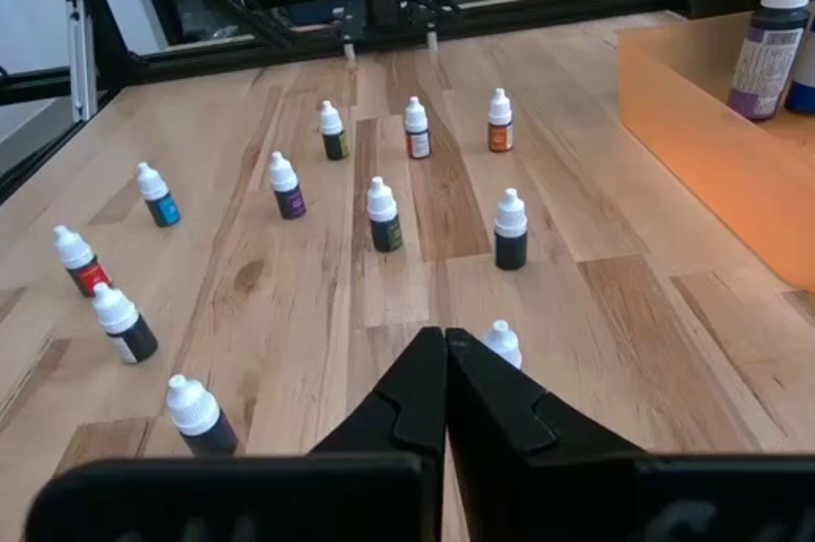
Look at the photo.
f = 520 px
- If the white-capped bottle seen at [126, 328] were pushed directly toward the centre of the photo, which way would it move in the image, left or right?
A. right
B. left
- A
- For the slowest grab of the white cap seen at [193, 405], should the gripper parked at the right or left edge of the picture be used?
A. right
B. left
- A
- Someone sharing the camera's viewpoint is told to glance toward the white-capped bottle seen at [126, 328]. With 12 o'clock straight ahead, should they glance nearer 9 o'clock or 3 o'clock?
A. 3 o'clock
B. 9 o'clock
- B
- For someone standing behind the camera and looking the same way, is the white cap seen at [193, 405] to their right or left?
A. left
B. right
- A
